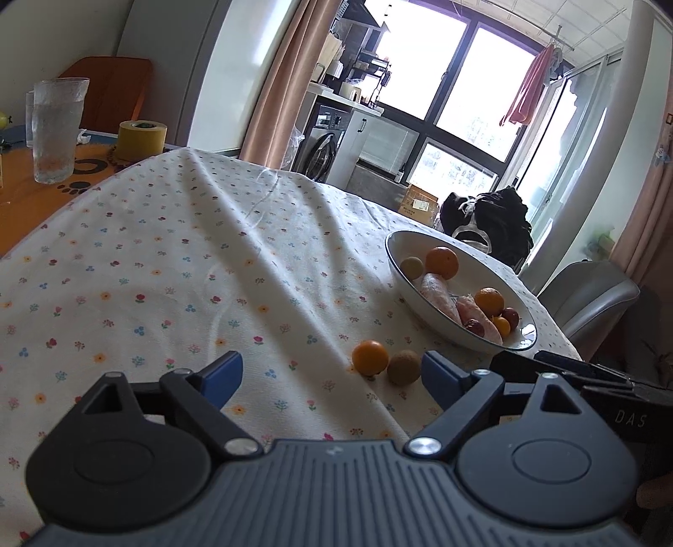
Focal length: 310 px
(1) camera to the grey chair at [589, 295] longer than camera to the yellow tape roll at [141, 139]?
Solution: Yes
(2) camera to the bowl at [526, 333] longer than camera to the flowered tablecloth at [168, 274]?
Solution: Yes
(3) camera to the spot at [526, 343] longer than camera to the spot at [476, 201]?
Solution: No
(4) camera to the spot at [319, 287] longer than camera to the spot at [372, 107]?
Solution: No
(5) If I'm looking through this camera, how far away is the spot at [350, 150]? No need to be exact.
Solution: Its depth is about 94 inches.
